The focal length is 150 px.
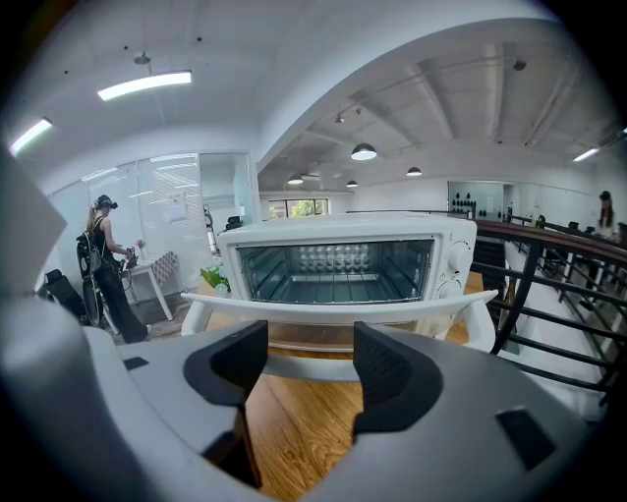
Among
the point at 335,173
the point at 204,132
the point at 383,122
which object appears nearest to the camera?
the point at 204,132

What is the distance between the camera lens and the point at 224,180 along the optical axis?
2867 millimetres

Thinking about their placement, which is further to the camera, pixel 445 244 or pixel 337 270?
pixel 337 270

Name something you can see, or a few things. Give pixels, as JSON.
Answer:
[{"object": "person", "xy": [102, 266]}, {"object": "handle", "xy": [333, 315]}]

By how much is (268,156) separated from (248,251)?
9.525 feet

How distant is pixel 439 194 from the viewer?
3.987 metres

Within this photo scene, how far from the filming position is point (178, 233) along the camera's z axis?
2110mm

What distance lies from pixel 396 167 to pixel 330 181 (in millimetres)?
2584

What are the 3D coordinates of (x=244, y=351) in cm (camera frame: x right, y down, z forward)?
(-3.5, 5.1, 6.4)

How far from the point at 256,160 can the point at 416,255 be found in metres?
3.360

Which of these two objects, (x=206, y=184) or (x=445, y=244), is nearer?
(x=445, y=244)

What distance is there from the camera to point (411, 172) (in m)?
4.119

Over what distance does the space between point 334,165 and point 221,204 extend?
437.5 cm

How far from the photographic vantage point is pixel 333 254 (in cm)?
47.3

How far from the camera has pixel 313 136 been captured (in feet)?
11.363

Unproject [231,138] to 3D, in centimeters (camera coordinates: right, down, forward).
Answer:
(-158.9, -218.1, 223.8)

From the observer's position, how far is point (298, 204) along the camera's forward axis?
5.666 m

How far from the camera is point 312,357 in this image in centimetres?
28.2
